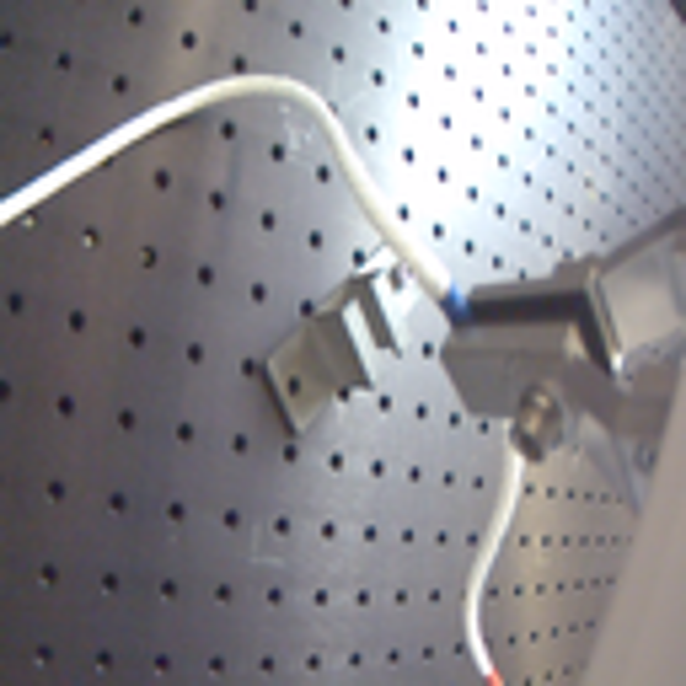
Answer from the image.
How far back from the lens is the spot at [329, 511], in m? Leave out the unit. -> 0.257
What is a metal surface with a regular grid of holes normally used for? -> Mounting and securing equipment.
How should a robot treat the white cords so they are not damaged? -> Move them gently, without pulling or kinking.
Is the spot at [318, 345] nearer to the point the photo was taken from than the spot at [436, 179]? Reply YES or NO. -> YES
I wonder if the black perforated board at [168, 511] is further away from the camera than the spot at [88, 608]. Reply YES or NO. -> YES
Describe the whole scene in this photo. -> A grey metal surface covered in a regular grid of holes fills the background, with a bright glare toward the upper right. A small stepped metal piece sits near the middle, and a grey device reaches in from the right. Two white cables are visible, one curving across the upper left and one hanging lower down.
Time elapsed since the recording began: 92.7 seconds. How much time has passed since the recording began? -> 92.7 seconds
